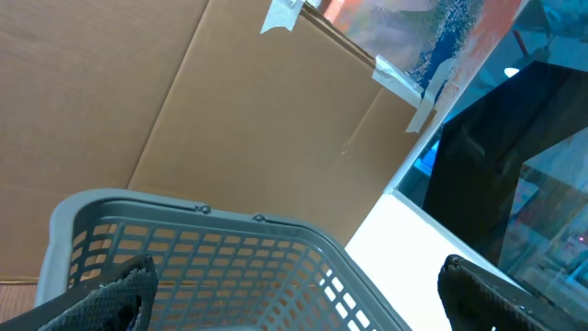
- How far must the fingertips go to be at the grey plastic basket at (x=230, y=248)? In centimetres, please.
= 41.0
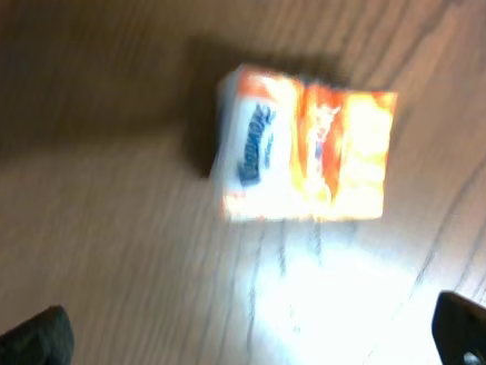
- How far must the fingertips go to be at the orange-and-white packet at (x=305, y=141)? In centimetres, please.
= 7.8
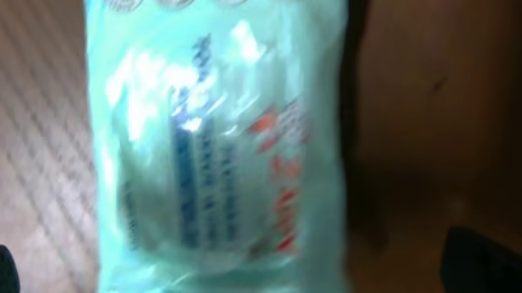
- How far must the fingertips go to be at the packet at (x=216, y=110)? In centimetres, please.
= 3.9
